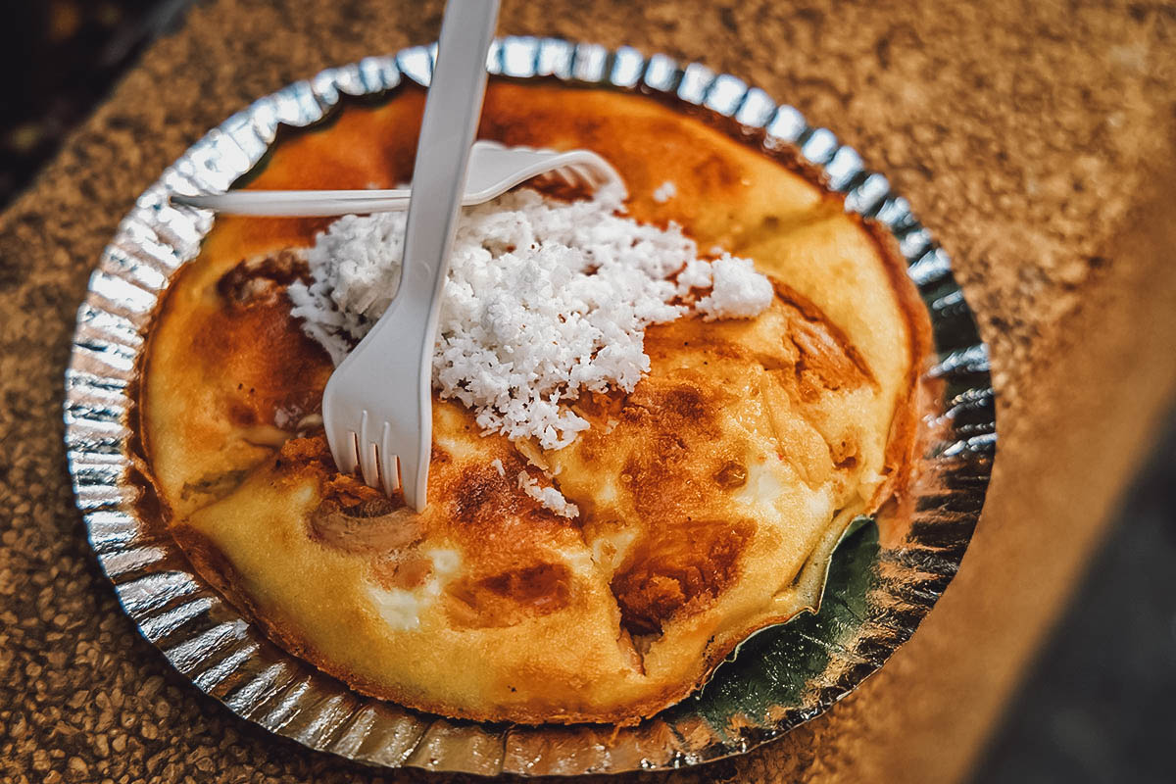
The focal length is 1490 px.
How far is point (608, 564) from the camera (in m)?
0.333
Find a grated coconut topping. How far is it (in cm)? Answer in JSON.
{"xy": [528, 302], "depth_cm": 33.4}
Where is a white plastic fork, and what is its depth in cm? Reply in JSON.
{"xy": [478, 186], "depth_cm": 34.8}
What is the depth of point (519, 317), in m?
0.331
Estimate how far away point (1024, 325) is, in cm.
44.7
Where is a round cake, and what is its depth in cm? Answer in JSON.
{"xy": [521, 509], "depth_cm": 33.2}
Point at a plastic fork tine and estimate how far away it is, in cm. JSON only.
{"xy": [368, 453], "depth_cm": 33.1}
